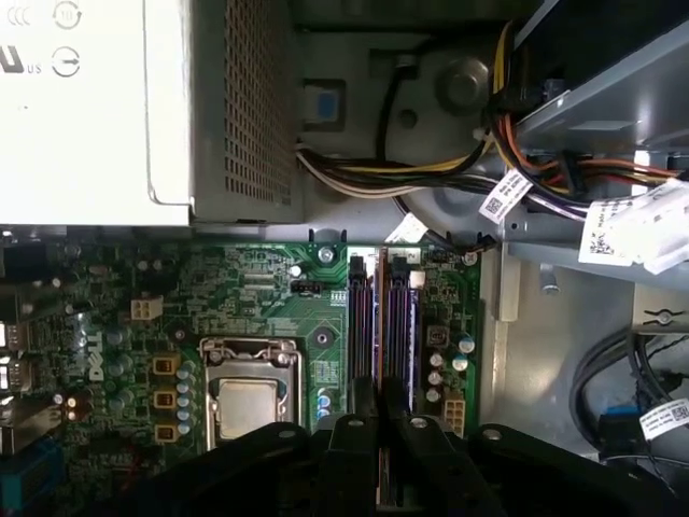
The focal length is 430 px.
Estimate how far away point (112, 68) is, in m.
0.07
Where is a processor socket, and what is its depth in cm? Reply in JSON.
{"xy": [254, 376], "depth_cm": 21.9}
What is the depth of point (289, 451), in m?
0.10
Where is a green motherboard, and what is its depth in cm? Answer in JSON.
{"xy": [137, 331], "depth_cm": 22.3}
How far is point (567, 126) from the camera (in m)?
0.15
